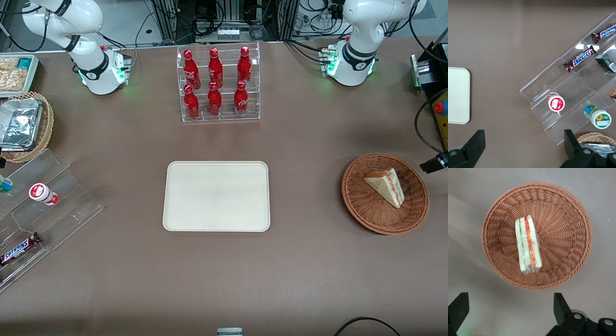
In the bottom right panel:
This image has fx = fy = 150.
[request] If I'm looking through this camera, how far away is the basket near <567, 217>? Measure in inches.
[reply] 15.9
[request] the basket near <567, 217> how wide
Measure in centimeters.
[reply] 29.1
